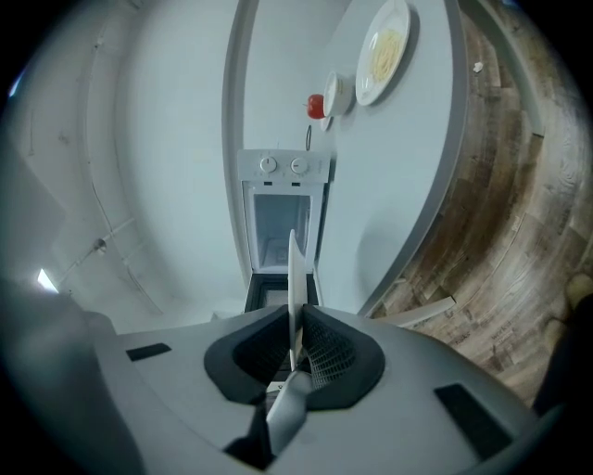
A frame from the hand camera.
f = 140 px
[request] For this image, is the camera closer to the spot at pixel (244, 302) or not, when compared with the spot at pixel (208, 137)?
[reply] nope
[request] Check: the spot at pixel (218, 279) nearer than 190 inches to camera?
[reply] yep
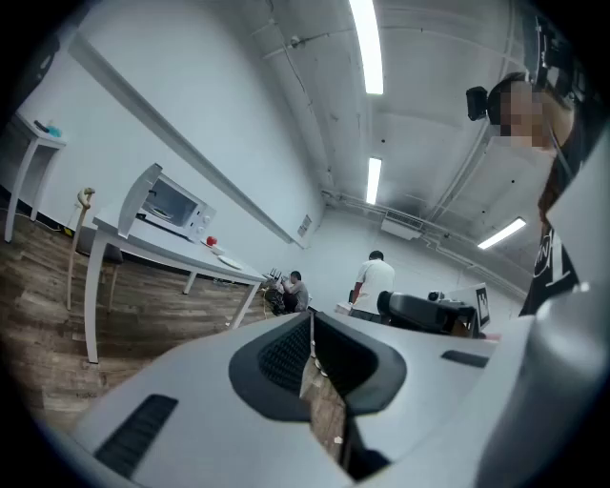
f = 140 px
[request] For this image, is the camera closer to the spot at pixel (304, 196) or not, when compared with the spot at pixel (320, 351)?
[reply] nope
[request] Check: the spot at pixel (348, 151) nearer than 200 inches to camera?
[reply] yep
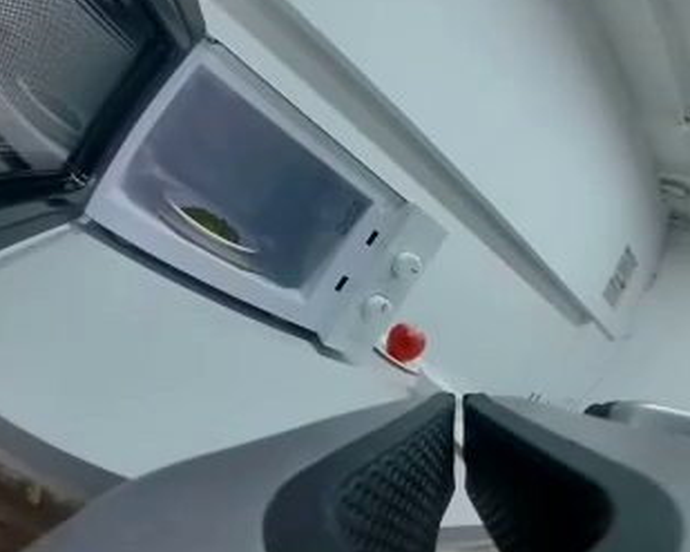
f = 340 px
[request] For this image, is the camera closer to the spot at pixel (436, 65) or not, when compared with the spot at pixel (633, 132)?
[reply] yep
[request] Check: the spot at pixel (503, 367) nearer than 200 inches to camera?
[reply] yep
